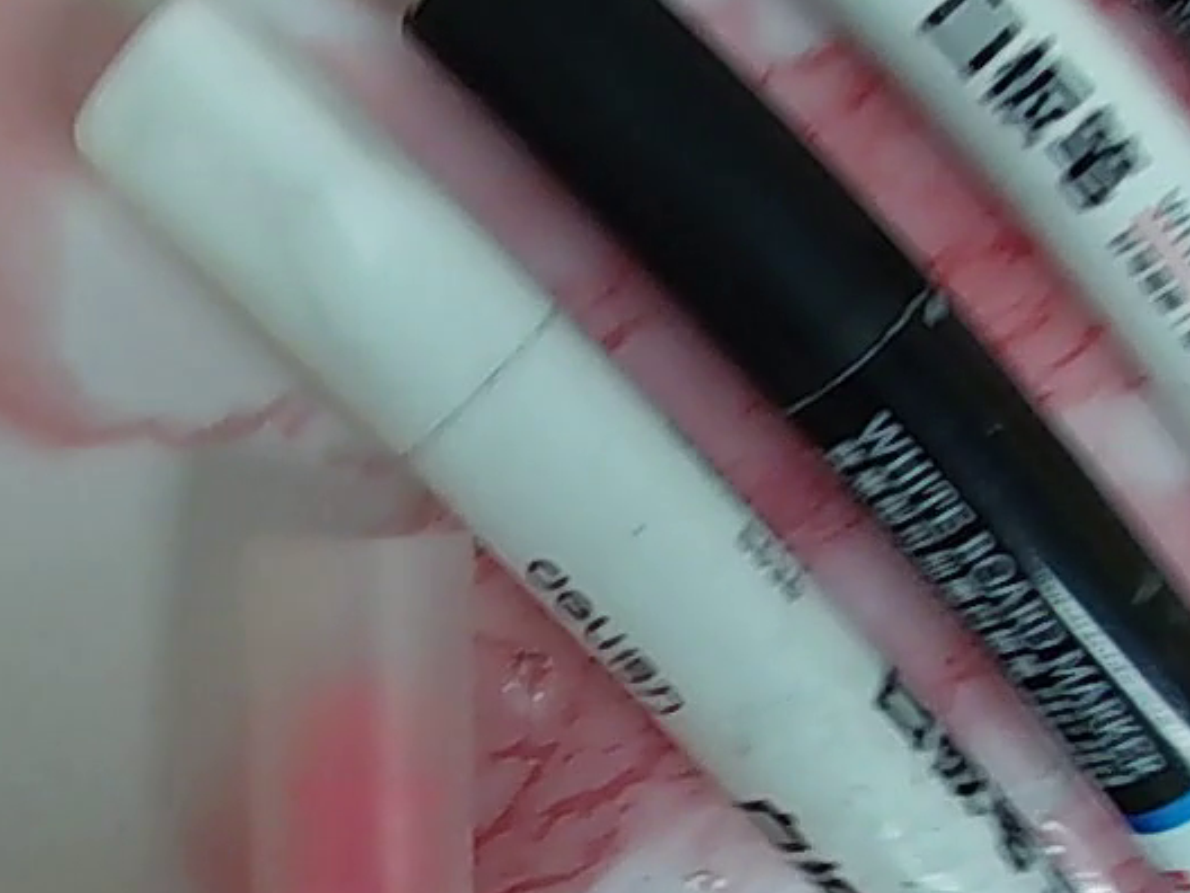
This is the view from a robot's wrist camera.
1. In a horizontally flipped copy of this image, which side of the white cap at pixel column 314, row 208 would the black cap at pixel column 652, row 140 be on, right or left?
left
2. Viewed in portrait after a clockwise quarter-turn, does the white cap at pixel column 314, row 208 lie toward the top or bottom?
top
